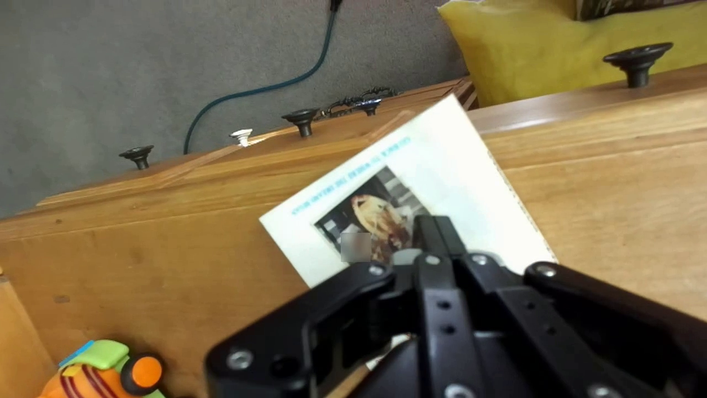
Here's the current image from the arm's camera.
From the camera, how far is pixel (x=259, y=84)? 104.2 centimeters.
From the camera, how far is pixel (x=126, y=321)? 30.3 centimeters.
From the camera, how far is pixel (x=276, y=265)? 23.2 centimeters.
From the camera, how far is pixel (x=168, y=48)? 111.3 centimeters.
From the camera, how far is pixel (x=193, y=62)? 109.7 centimeters.
